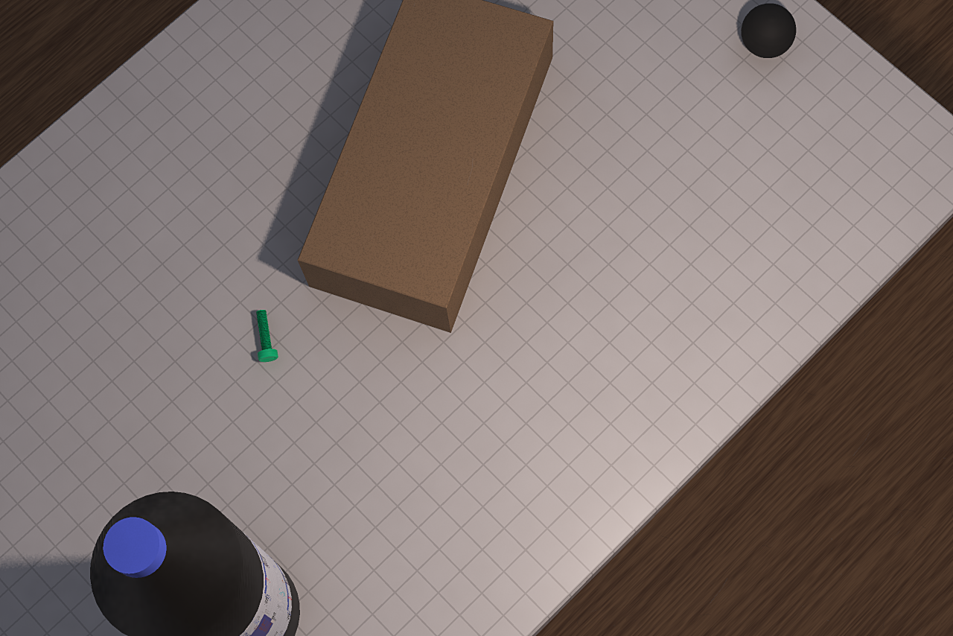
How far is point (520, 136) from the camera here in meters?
1.19

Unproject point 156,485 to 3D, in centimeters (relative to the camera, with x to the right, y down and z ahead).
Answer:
(-23.8, 12.4, 113.7)

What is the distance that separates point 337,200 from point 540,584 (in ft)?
1.04

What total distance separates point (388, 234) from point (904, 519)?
993 mm

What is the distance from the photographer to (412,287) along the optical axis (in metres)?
1.11

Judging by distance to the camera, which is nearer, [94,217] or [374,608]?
[374,608]

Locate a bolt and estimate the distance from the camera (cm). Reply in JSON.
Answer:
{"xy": [265, 339], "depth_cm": 115.6}

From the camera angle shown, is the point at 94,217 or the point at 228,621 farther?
the point at 94,217

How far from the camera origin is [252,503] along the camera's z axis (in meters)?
1.13

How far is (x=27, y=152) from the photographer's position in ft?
4.01

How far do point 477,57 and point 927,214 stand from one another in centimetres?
36.6

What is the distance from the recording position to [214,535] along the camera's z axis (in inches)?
34.34

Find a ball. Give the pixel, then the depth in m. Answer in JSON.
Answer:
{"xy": [768, 30], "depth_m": 1.186}

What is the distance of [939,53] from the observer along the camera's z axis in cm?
204.7

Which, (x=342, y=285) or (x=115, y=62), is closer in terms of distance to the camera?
(x=342, y=285)

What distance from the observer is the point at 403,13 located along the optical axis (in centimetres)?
117.6

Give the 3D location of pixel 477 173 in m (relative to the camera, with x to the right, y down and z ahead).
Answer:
(0.001, -0.107, 1.135)

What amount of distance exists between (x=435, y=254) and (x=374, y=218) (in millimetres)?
54

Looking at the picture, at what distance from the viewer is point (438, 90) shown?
3.792 ft
